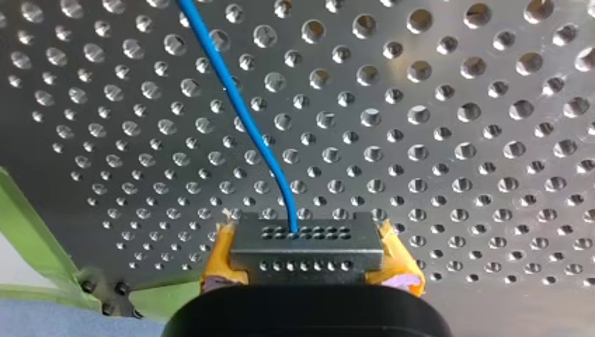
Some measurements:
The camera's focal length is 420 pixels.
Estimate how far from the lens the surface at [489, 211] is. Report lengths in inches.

8.2 in

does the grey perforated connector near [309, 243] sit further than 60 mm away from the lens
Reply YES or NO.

YES

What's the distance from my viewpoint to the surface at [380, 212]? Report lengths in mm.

226 mm

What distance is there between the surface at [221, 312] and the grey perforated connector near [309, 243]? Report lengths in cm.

3.9 cm

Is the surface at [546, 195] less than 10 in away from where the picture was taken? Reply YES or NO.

YES

